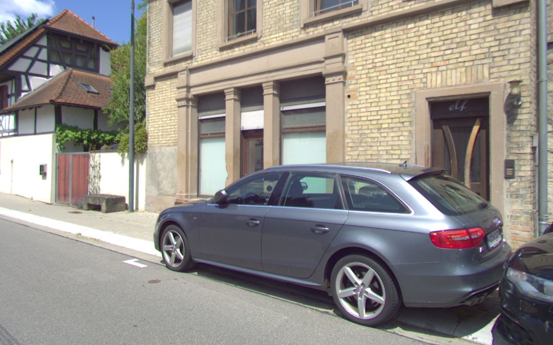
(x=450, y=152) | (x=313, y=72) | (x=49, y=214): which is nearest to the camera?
(x=450, y=152)

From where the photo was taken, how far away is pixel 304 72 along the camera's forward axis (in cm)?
803

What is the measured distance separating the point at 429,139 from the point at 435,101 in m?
0.60

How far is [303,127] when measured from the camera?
27.7 ft

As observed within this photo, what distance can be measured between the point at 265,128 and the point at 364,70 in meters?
2.52

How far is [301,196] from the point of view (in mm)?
4633

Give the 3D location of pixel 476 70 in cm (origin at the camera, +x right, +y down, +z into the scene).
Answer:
(299, -149, 604)

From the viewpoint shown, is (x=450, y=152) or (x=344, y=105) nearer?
(x=450, y=152)

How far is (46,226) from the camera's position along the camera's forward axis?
9390 millimetres

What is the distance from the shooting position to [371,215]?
17.5ft

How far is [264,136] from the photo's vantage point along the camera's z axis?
28.5 feet

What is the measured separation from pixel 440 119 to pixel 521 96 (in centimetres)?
118

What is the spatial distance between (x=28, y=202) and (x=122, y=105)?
584 cm

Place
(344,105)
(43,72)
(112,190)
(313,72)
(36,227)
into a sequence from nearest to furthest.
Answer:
(344,105), (313,72), (36,227), (112,190), (43,72)

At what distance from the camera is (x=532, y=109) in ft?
18.5

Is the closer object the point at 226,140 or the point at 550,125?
the point at 550,125

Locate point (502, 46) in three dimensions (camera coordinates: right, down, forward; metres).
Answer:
(3.25, -1.77, 5.83)

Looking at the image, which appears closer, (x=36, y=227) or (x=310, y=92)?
(x=310, y=92)

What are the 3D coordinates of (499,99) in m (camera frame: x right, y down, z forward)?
(3.21, -1.02, 5.86)

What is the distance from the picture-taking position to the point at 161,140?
1111 centimetres

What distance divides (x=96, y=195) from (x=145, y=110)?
10.6 feet

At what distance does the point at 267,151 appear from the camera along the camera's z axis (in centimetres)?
867

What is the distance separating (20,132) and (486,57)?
59.0 ft
